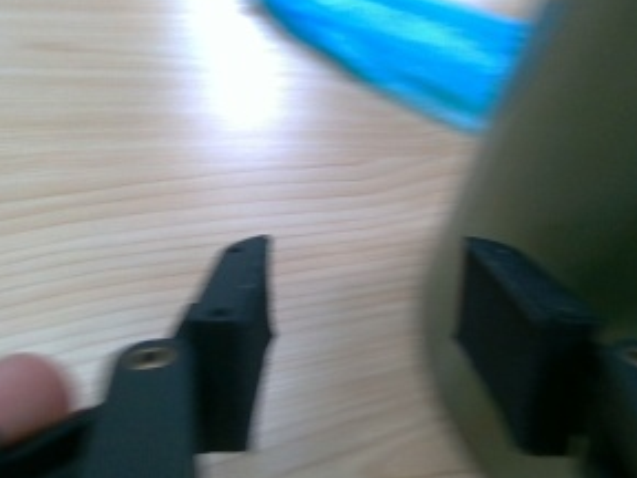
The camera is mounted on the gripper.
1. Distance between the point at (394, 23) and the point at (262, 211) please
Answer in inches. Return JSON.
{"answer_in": 7.7}
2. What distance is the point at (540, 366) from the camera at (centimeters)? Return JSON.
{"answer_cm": 7.2}
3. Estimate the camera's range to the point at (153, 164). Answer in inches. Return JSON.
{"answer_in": 7.8}
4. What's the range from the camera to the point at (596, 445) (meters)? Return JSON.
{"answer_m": 0.065}
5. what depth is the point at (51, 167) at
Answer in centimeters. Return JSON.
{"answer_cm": 18.8}
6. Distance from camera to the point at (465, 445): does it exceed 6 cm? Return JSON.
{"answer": true}
